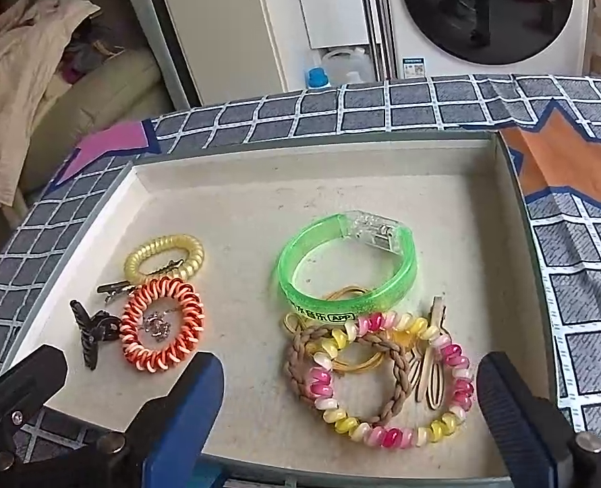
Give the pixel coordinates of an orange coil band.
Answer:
[163, 324]

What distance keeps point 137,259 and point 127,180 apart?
9.2cm

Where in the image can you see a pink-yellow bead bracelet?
(392, 383)

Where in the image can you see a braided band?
(303,354)

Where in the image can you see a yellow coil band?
(163, 255)

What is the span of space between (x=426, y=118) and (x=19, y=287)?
39.4 cm

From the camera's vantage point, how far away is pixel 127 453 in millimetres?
71

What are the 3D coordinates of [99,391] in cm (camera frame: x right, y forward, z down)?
(-12.2, 21.6, 8.6)

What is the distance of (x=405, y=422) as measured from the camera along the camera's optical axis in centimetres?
16.5

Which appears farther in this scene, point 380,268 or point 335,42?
point 335,42

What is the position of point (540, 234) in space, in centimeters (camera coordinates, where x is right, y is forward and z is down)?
(14.3, 21.9, -0.6)

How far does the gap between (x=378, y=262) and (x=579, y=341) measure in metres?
0.119

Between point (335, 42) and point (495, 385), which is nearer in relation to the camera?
point (495, 385)

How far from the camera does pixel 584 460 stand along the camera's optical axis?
5.6cm

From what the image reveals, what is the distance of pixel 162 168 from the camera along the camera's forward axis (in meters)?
0.326

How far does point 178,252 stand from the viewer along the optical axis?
10.91 inches

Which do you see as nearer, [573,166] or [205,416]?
[205,416]

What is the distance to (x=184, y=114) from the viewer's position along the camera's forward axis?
1.446ft

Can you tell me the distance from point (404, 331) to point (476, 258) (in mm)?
71

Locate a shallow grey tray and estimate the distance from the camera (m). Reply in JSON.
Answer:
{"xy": [529, 265], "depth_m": 0.176}

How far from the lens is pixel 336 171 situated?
11.47 inches

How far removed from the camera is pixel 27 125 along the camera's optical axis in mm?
858

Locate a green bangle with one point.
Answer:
(347,267)
